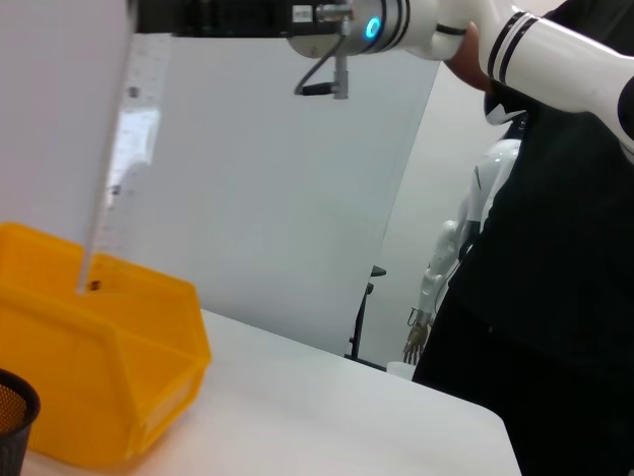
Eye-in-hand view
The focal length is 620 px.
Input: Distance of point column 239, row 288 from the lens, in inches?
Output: 34.5 inches
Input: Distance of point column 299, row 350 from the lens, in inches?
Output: 31.8 inches
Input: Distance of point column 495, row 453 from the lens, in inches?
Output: 27.0 inches
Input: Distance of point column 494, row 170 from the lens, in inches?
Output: 81.7 inches
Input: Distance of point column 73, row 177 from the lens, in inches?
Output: 30.9 inches
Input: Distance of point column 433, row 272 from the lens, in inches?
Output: 96.7 inches
